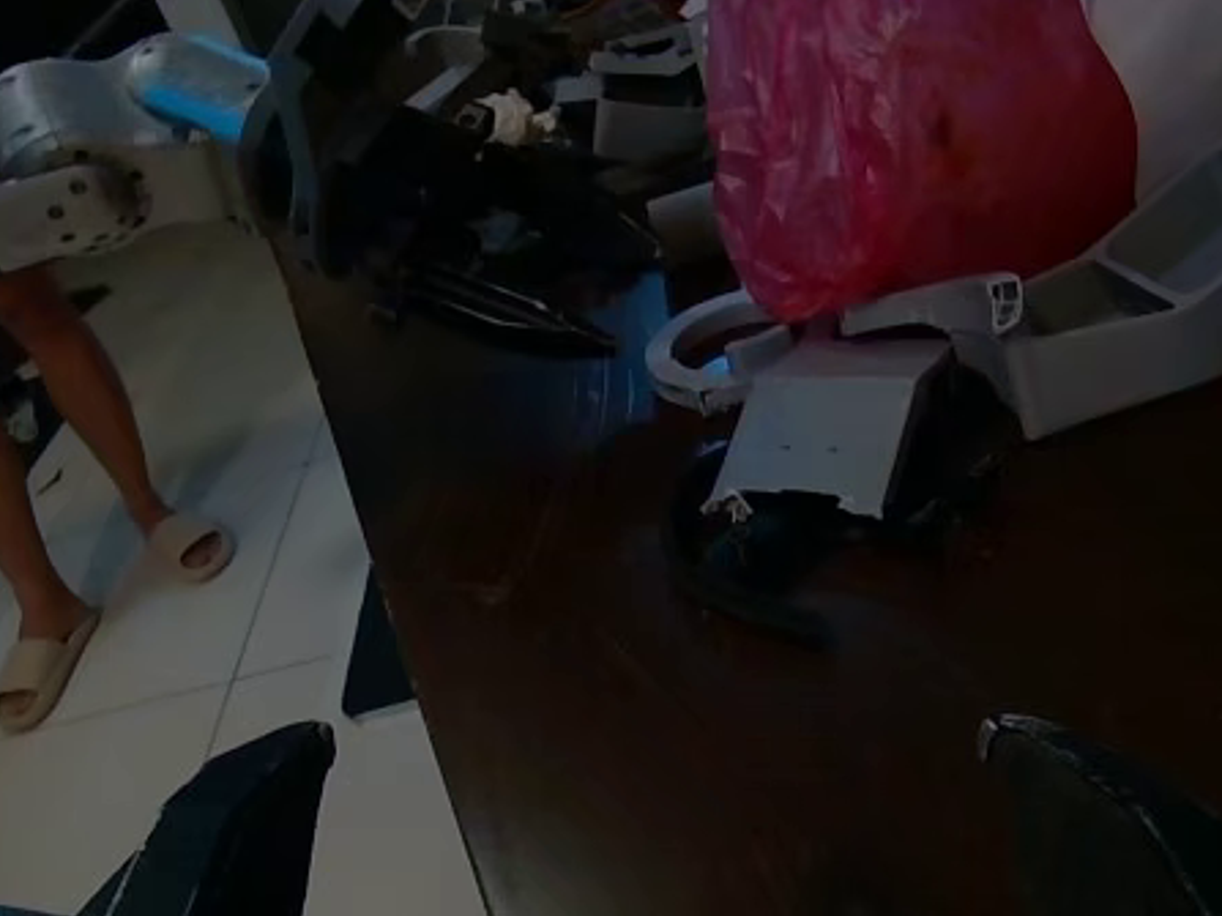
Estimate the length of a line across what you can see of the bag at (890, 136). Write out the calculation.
Physical size ~ 13.3 cm
Opposite edges: (714, 136), (1138, 136)
Size in the image = 1138 - 714 = 424 px
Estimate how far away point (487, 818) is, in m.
0.269
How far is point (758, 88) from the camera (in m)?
0.358
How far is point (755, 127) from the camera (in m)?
0.361
